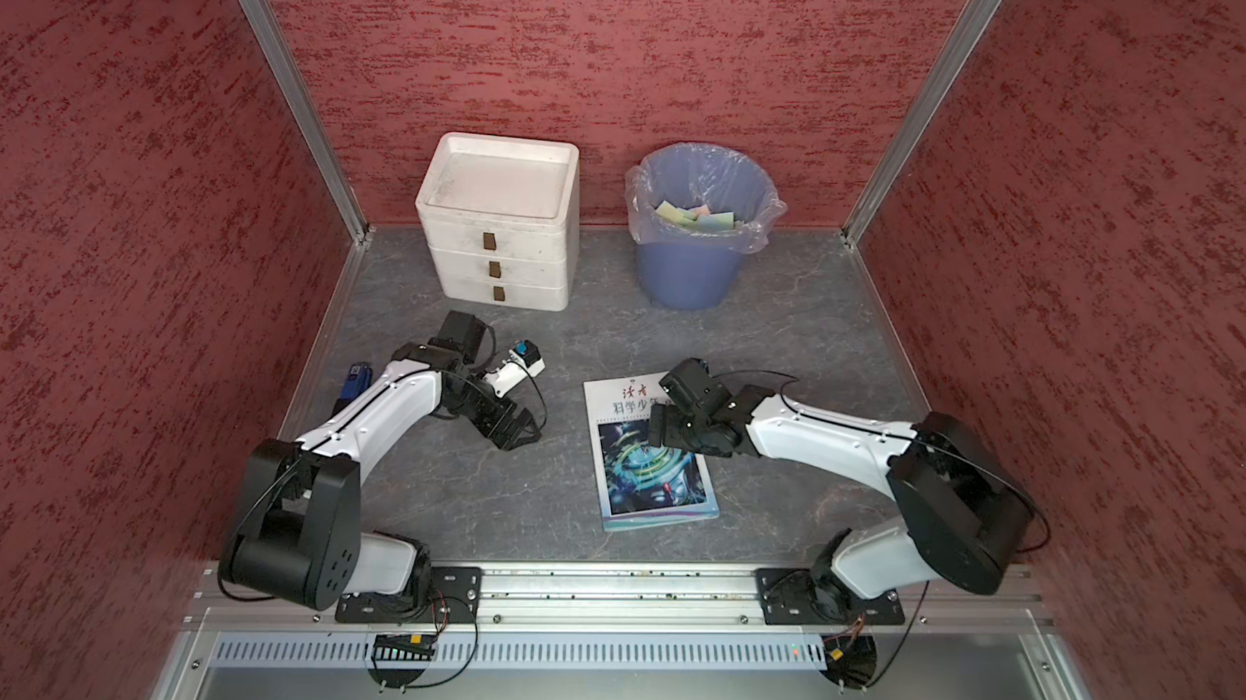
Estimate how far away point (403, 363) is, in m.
0.615
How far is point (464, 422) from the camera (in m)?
0.926
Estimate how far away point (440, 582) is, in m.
0.758
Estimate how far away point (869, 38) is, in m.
0.913
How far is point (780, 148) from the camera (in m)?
1.095
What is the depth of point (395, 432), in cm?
55.0
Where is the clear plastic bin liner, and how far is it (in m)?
(687, 193), 1.063 m
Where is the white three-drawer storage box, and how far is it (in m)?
(499, 214), 0.916 m
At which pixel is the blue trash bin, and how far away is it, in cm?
(688, 269), 98.3 cm
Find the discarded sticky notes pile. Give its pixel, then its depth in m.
(698, 216), 1.066 m
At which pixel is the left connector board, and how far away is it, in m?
(385, 647), 0.735 m
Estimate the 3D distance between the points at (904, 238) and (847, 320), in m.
0.213
